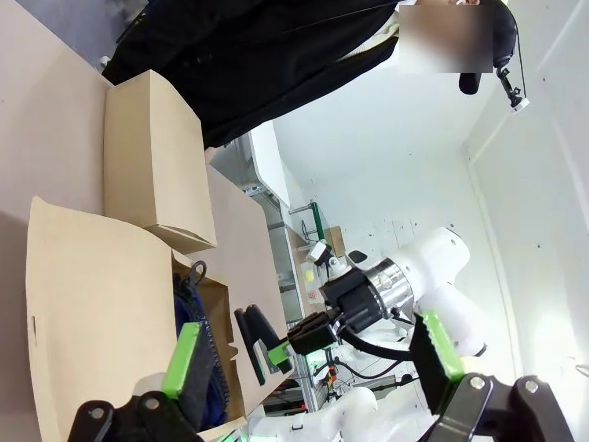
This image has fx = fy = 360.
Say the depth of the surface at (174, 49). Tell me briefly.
Maybe 57.1 cm.
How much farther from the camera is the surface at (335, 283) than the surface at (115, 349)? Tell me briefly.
Just about 24.6 cm.
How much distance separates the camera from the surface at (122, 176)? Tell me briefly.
43.2 cm.
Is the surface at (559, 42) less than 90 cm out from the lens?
No
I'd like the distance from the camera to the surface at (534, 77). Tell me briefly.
About 183.8 cm from the camera.
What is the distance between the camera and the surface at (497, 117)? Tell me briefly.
I'd estimate 250.6 cm.
